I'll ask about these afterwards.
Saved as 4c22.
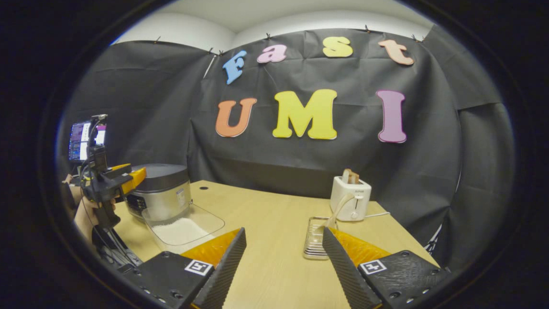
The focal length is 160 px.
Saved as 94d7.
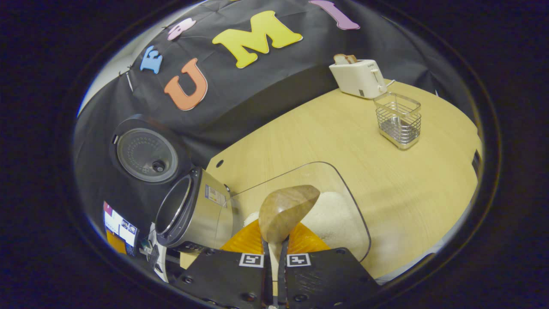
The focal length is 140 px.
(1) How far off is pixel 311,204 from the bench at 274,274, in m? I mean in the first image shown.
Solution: My estimate is 0.502 m.
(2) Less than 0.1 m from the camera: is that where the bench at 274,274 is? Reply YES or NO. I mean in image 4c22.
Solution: NO
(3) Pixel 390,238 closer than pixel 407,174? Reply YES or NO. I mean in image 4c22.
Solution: YES
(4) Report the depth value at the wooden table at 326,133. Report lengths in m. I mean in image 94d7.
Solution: 0.419 m or so.
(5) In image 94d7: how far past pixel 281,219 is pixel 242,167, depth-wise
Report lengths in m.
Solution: It's 0.450 m deeper.
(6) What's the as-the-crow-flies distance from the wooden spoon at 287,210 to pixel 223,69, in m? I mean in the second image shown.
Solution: Best guess: 0.733 m.
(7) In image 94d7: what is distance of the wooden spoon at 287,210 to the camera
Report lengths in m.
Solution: Maybe 0.091 m.
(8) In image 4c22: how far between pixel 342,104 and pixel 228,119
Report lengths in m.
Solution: About 0.714 m, straight-line.
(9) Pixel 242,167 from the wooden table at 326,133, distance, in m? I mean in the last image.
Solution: Looks like 0.340 m.
